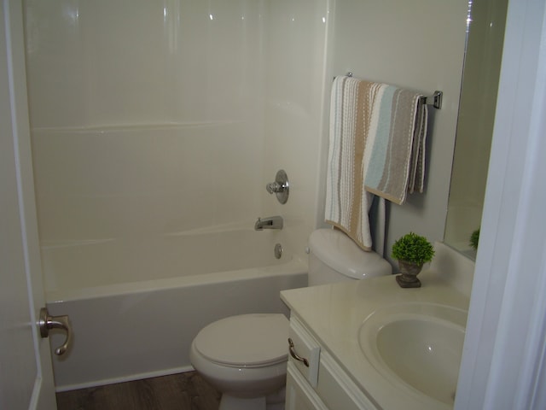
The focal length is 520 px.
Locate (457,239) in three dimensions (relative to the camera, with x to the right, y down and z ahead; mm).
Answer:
(555, 104, 1570)

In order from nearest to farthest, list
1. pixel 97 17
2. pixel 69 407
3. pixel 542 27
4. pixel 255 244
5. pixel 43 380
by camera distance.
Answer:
pixel 542 27
pixel 43 380
pixel 69 407
pixel 97 17
pixel 255 244

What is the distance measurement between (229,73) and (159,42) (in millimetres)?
404

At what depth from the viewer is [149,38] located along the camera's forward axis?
2.71m

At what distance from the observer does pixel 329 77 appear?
2.18m

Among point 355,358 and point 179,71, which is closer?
point 355,358

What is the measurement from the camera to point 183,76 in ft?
9.21

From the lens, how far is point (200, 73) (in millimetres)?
2830

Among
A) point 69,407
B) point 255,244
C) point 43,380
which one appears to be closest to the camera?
point 43,380

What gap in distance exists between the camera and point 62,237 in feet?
9.27

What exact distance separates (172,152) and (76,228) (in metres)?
0.66

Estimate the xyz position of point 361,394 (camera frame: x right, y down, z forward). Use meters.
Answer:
(0.19, 0.41, 1.14)

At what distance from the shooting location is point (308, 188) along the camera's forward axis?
7.79 feet

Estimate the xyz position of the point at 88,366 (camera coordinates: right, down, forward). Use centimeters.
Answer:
(-80, 70, 226)

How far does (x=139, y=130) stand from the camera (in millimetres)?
2805

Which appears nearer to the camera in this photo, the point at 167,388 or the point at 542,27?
the point at 542,27

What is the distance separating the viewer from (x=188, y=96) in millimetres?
2840

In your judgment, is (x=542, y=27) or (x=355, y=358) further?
(x=355, y=358)

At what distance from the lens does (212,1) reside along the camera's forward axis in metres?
2.76

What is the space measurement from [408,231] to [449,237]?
235 mm

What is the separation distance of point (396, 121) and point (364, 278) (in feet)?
1.68

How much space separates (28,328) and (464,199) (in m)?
1.20

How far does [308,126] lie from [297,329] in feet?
3.76
